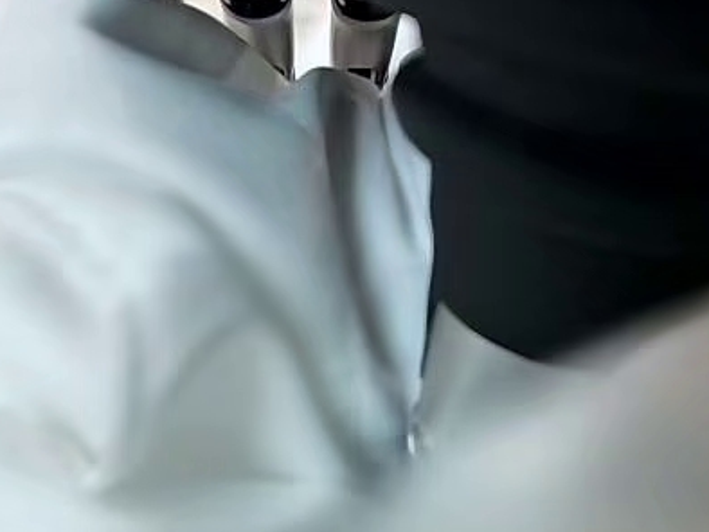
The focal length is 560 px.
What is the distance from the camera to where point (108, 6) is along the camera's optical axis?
8.3 centimetres

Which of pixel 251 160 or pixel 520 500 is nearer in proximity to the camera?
pixel 251 160

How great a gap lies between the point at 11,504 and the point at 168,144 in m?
0.11

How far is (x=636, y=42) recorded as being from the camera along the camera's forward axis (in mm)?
45

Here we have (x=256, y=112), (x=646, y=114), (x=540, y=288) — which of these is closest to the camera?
(x=646, y=114)

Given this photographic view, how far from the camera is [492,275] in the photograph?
121 millimetres

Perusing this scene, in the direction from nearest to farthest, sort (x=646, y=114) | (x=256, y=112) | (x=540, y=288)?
1. (x=646, y=114)
2. (x=256, y=112)
3. (x=540, y=288)

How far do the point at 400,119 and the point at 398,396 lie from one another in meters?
0.05

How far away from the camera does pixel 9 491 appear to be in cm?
14.1

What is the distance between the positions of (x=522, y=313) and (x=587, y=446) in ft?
0.12

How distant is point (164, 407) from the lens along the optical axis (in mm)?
110

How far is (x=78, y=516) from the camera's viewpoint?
19.1 centimetres

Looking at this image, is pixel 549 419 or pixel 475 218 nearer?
pixel 475 218

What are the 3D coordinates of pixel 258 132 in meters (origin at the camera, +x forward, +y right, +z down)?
(0.091, -0.016, -0.022)

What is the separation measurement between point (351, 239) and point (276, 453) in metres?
0.04

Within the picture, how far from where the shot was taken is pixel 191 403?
105 millimetres

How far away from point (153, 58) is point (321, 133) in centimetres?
2.9

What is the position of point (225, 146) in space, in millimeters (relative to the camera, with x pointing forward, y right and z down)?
(90, -21, -20)

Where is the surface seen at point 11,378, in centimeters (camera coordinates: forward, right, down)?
(12.9, -8.1, 2.7)

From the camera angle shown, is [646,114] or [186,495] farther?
[186,495]

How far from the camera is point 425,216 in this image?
10.2 centimetres

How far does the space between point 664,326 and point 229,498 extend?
3.18 inches

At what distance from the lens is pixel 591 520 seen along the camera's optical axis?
0.11m
